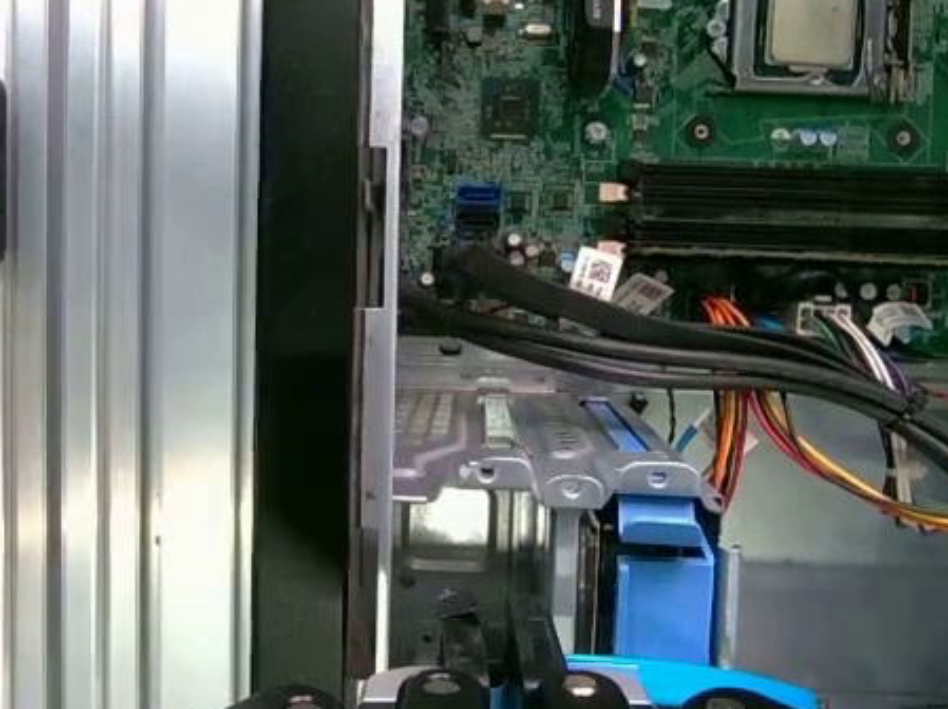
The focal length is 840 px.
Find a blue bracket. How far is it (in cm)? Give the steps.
Pixel: (666, 587)
Edges: (617, 578), (715, 583)
Apparent size = √((715 - 617)² + (583 - 578)²) = 98 px
Real size ≈ 2.1 cm
Depth = focal length · real size / apparent size = 840 · 2.1 / 98 = 18.0 cm
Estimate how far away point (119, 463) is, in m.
0.343
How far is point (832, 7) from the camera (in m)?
0.302
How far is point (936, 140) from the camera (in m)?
0.310
